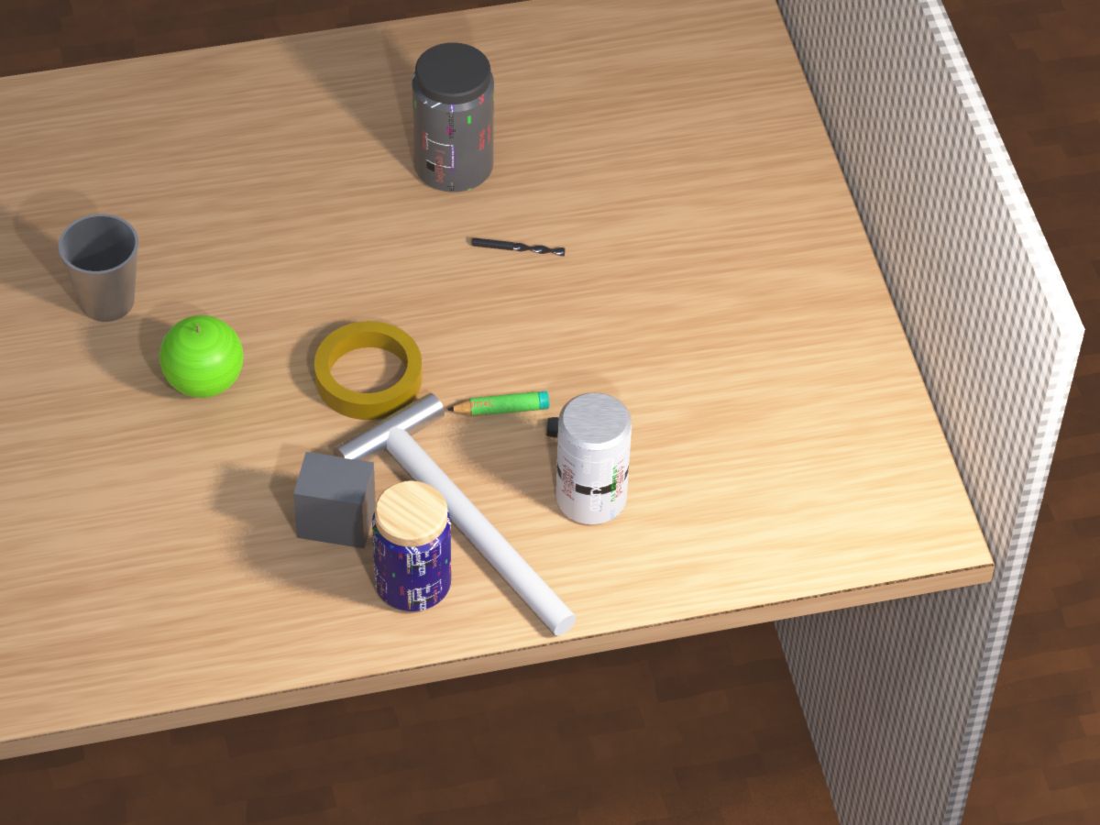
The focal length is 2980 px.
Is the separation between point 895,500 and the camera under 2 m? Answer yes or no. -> No.
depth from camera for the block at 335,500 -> 2.7 m.
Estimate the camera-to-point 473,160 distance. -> 3.0 m.
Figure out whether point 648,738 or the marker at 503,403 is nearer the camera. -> The marker at 503,403.
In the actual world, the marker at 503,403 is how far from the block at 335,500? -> 0.2 m.
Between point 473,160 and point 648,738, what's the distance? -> 0.9 m.
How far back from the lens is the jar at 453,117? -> 2.9 m.
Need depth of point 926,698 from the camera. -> 3.1 m.
